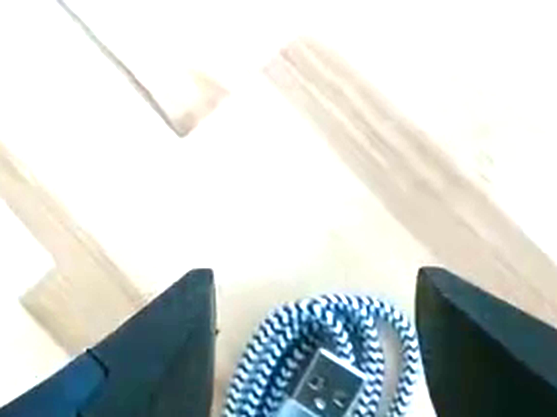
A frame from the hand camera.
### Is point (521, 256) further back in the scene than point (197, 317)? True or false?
True

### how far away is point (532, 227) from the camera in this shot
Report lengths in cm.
15.0cm

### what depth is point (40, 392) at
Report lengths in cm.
6.5cm

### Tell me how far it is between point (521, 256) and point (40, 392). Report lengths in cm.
11.7cm

